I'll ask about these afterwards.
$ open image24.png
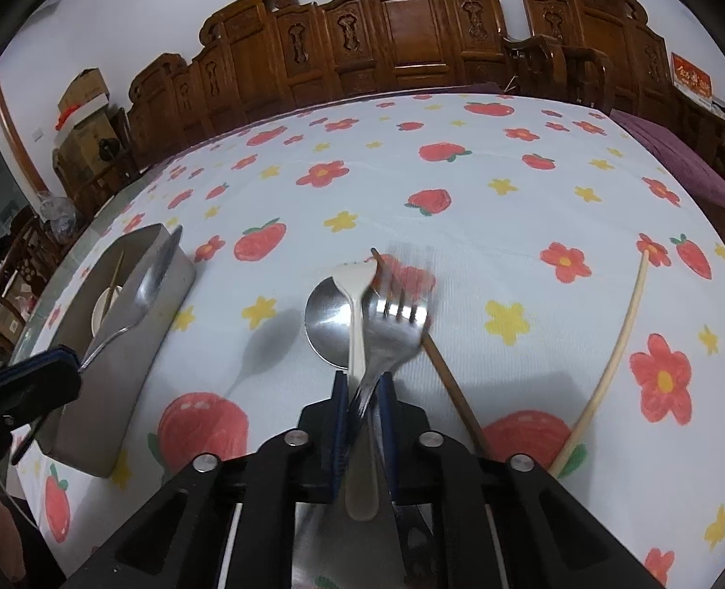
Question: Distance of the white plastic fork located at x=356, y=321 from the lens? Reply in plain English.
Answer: In this image, the depth of the white plastic fork located at x=356, y=321 is roughly 13.9 centimeters.

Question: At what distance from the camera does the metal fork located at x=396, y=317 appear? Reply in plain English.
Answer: Measured from the camera, the metal fork located at x=396, y=317 is 14.3 centimeters away.

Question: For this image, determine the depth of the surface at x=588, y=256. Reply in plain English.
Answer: The camera is separated from the surface at x=588, y=256 by 15.2 centimeters.

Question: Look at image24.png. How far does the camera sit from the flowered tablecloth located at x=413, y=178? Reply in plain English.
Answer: From the lens, the flowered tablecloth located at x=413, y=178 is about 24.5 centimeters away.

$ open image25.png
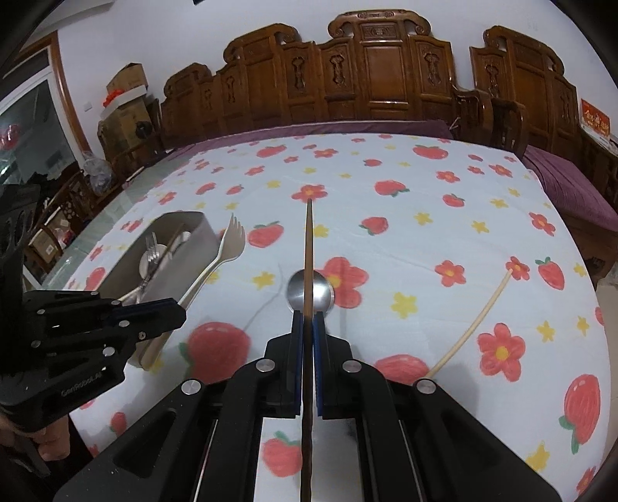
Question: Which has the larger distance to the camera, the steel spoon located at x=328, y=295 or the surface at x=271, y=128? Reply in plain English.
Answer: Of the pair the steel spoon located at x=328, y=295 and the surface at x=271, y=128, the one farther out is the surface at x=271, y=128.

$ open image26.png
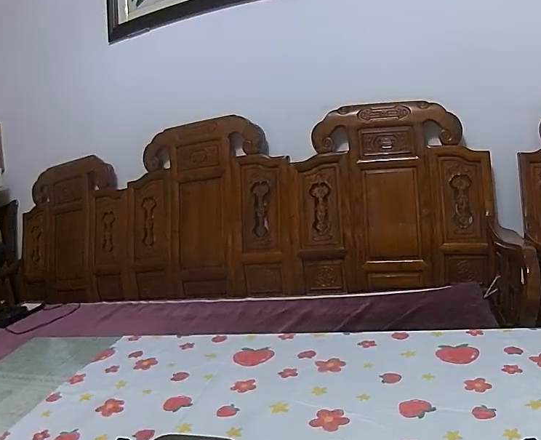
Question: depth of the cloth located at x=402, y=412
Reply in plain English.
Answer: The z-distance from the camera to the cloth located at x=402, y=412 is 56.8 centimeters.

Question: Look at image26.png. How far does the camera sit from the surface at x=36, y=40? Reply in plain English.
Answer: Measured from the camera, the surface at x=36, y=40 is 199.5 centimeters away.

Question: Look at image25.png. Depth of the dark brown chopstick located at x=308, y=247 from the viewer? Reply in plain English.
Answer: The picture puts the dark brown chopstick located at x=308, y=247 at a depth of 15.6 centimeters.

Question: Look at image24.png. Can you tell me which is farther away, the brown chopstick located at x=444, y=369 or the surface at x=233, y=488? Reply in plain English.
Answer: Between the brown chopstick located at x=444, y=369 and the surface at x=233, y=488, the one lying at greater depth is the brown chopstick located at x=444, y=369.

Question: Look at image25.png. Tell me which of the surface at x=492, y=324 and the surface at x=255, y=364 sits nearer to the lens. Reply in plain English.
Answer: Looking at the surface at x=492, y=324 and the surface at x=255, y=364, what sits nearer the lens is the surface at x=255, y=364.

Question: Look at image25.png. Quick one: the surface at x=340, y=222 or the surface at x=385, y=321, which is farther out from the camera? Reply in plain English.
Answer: Between the surface at x=385, y=321 and the surface at x=340, y=222, the object deeper in the scene is the surface at x=340, y=222.

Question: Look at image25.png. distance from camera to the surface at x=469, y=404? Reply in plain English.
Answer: The distance between the lens and the surface at x=469, y=404 is 12.6 centimeters.

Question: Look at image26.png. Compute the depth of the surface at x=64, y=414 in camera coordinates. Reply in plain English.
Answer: From where the picture was taken, the surface at x=64, y=414 is about 68.6 centimeters away.

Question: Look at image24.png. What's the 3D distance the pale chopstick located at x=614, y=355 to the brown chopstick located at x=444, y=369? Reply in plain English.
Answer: The real-world distance between the pale chopstick located at x=614, y=355 and the brown chopstick located at x=444, y=369 is approximately 9.6 centimeters.

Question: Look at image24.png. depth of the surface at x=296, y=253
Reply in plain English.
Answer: Along the camera's viewing axis, the surface at x=296, y=253 is 21.2 centimeters out.

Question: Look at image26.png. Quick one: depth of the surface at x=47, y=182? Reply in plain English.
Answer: From where the picture was taken, the surface at x=47, y=182 is about 201.4 centimeters away.

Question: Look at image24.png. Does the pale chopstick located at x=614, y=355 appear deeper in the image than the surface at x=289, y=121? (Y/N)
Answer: N

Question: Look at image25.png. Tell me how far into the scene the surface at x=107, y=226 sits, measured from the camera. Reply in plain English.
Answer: The camera sees the surface at x=107, y=226 at a depth of 52.7 centimeters.

